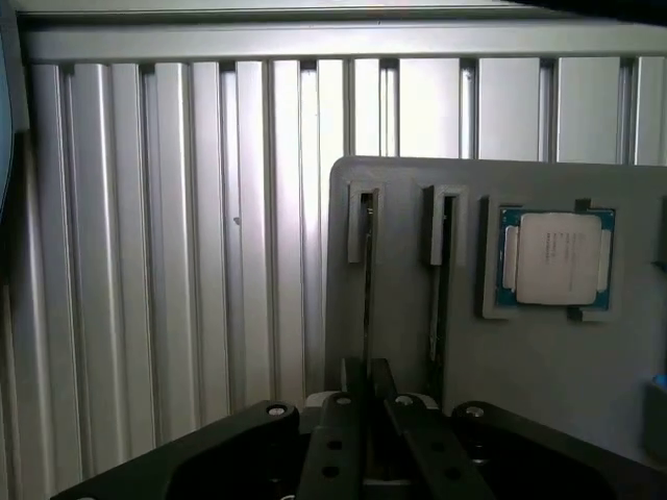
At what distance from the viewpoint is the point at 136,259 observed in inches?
8.27

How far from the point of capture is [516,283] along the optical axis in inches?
7.43

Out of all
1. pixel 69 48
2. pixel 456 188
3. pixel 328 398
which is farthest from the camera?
pixel 69 48

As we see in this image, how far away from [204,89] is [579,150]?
0.190 meters

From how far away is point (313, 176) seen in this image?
0.207 meters

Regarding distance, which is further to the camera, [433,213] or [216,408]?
[216,408]

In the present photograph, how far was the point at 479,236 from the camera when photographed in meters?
0.197

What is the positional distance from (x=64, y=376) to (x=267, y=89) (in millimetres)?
184

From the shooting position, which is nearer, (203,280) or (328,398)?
(328,398)

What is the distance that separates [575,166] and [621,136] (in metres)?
0.032

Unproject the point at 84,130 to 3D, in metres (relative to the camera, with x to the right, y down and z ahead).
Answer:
(-0.125, -0.063, 0.205)

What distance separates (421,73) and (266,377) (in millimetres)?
174

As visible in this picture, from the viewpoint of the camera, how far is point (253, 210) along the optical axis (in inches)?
8.19

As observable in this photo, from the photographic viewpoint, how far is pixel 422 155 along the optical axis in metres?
0.204

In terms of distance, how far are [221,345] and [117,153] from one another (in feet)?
0.365

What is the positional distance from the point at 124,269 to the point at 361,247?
0.408ft

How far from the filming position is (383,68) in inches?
8.05

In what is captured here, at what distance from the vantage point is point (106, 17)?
201mm

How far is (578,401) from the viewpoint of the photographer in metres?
0.205

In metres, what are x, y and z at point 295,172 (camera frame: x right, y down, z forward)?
(-0.019, -0.041, 0.207)

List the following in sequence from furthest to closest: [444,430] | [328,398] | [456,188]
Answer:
1. [456,188]
2. [328,398]
3. [444,430]

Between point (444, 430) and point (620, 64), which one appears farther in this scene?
point (620, 64)

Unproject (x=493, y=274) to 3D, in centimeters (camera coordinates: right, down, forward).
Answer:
(7.5, 0.9, 19.1)
